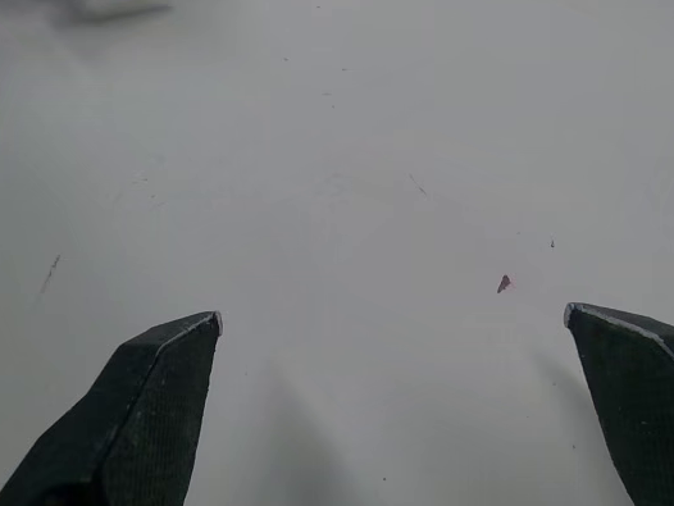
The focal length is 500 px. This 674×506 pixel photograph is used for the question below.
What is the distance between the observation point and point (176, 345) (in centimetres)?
7.9

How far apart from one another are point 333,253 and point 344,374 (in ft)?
0.143

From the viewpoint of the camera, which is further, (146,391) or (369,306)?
(369,306)

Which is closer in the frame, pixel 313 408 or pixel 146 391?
pixel 146 391

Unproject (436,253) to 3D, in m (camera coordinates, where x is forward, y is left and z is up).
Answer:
(0.161, -0.032, 0.000)

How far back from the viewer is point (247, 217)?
0.593ft

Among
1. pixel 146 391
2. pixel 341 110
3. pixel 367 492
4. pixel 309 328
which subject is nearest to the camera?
pixel 146 391

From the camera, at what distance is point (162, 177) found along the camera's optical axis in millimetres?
199

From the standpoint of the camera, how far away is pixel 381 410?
131mm

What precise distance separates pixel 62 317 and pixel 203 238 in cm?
5.2

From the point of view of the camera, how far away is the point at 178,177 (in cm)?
19.8

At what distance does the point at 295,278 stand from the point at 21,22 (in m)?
0.245

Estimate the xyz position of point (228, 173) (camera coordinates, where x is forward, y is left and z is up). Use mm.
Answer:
(195, 41, 30)

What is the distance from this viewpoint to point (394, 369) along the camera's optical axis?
0.449 ft

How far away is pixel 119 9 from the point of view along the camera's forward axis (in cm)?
28.1

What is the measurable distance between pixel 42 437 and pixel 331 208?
0.419ft

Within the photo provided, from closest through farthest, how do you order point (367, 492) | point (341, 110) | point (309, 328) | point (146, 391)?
point (146, 391), point (367, 492), point (309, 328), point (341, 110)

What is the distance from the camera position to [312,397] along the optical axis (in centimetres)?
13.5

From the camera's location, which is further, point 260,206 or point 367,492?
point 260,206

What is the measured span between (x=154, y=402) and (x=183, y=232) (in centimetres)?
11.7

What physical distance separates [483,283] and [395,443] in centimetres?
5.6

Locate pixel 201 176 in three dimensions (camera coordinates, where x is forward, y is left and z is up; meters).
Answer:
(0.196, 0.052, 0.029)

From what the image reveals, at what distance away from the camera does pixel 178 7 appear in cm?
27.5
